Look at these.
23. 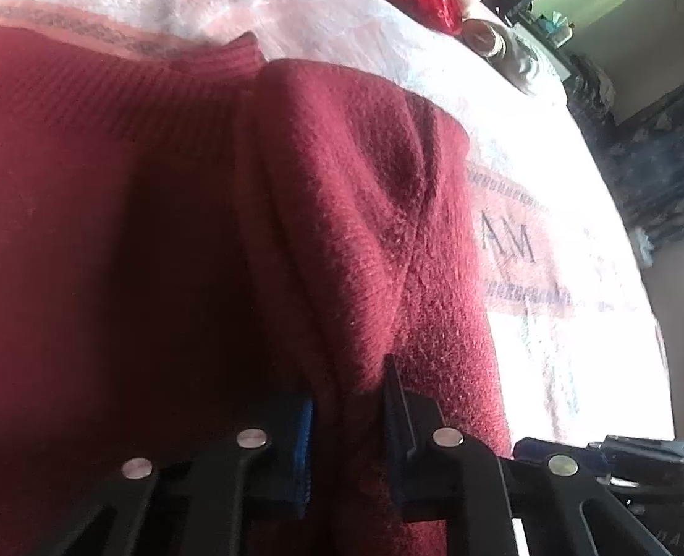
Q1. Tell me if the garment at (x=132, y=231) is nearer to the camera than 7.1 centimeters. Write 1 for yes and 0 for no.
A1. 0

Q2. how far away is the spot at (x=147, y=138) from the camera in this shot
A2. ~14.7 centimeters

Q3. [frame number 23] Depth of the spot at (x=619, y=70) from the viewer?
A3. ~159.1 centimeters

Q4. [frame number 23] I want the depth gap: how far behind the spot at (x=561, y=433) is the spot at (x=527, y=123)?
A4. ~21.7 centimeters

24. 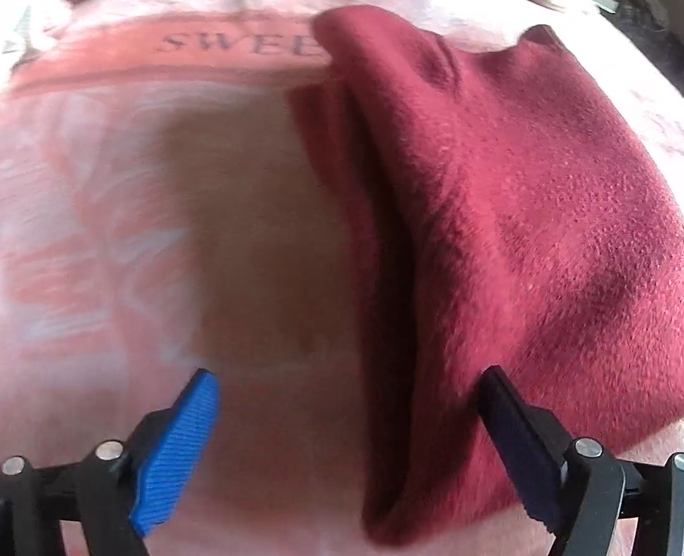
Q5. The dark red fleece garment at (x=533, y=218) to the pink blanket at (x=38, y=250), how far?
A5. ~26.1 centimeters

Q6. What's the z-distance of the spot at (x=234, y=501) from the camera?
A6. ~13.2 centimeters

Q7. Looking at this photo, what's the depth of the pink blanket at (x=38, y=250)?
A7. ~16.8 centimeters

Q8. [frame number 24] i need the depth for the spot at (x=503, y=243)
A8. ~14.0 centimeters

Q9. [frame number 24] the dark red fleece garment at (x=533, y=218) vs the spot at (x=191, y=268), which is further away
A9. the spot at (x=191, y=268)

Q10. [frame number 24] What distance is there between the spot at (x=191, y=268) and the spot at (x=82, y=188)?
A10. ~10.1 centimeters

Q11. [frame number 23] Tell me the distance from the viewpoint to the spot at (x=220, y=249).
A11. ~14.7 centimeters

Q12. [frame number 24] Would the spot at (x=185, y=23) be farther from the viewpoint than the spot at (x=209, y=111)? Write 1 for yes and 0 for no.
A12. 1

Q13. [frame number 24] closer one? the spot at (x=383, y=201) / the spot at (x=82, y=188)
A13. the spot at (x=383, y=201)

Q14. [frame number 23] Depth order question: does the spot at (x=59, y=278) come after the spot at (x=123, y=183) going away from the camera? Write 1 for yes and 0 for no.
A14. 0

